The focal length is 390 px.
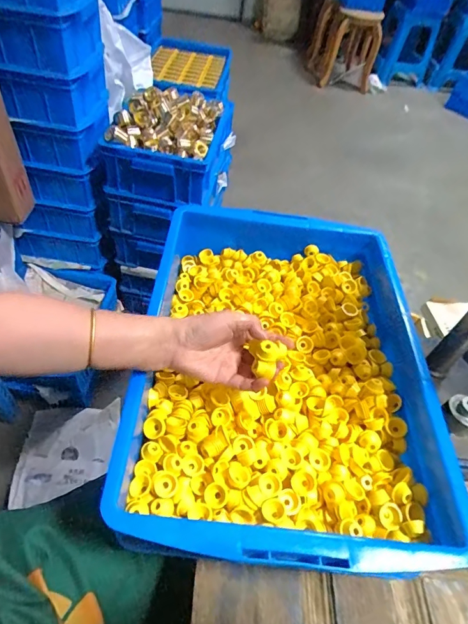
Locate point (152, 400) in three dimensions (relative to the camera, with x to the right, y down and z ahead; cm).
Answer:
(-9.8, 10.6, 46.7)

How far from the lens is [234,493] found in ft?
1.37

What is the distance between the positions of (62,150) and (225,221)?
0.50m

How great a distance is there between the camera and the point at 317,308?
604 millimetres

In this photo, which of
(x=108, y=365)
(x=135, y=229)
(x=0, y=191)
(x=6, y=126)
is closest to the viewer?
(x=108, y=365)

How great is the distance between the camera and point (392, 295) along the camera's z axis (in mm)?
591

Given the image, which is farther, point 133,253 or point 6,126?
point 133,253

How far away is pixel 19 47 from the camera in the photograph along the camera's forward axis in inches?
26.38

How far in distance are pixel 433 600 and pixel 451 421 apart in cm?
19.8

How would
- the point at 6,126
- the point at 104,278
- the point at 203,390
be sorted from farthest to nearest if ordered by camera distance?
the point at 104,278 > the point at 6,126 > the point at 203,390

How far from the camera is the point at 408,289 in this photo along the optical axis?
153.8 cm

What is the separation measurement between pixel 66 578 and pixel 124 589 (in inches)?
2.67

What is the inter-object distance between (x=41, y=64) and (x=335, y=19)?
7.523 feet

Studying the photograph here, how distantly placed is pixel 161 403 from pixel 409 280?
4.628 ft

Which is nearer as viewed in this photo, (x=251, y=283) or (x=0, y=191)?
(x=251, y=283)

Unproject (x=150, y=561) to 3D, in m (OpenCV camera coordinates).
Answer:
(-0.101, 0.300, 0.467)

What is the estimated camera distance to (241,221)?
2.108 ft

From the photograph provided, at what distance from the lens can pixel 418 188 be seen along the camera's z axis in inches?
73.11

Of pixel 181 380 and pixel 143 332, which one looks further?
pixel 181 380

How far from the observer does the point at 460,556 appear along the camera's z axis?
358mm

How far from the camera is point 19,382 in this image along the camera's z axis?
0.97 meters

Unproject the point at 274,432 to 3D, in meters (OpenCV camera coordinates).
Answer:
(0.049, 0.146, 0.478)

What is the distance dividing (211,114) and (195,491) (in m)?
0.91
